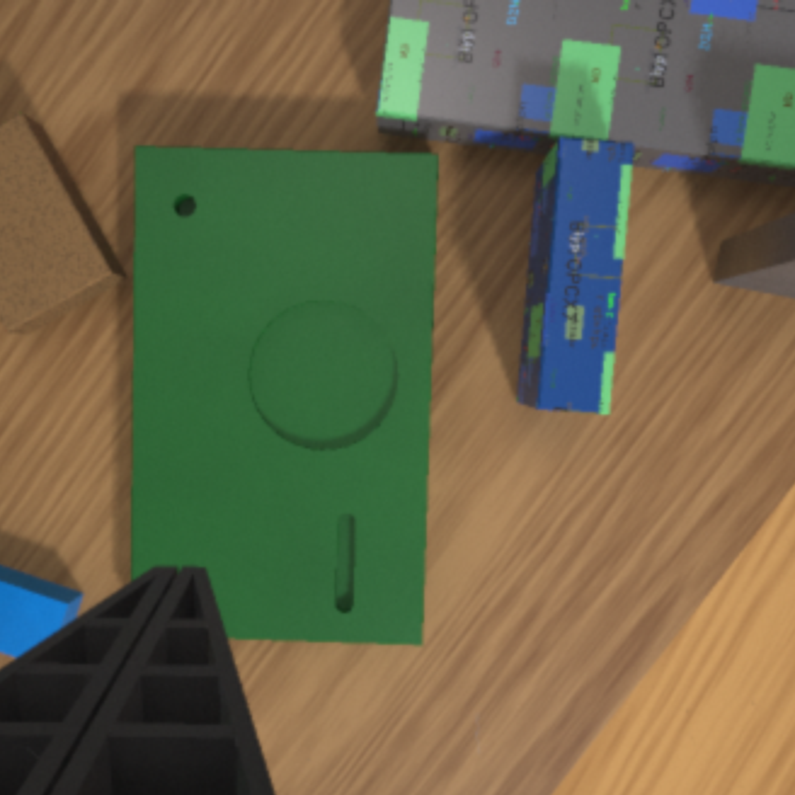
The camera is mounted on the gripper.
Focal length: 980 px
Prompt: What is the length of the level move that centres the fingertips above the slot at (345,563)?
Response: 3.6 centimeters.

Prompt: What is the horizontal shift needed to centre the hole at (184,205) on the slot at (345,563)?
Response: 13.3 centimeters.

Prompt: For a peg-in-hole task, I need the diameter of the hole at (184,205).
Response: 0.8 centimeters.

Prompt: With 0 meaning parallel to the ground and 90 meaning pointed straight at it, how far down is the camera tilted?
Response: 88°.

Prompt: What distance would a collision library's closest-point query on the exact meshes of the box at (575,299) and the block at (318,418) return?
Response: 3.1 centimeters.

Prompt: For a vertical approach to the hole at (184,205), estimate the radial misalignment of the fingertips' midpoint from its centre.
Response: 9.7 centimeters.

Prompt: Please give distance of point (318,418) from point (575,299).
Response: 9.7 centimeters.

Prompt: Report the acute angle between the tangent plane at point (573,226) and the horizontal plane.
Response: 0°.

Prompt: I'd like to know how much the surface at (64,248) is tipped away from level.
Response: 0°.

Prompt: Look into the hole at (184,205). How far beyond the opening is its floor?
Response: 0.9 centimeters.

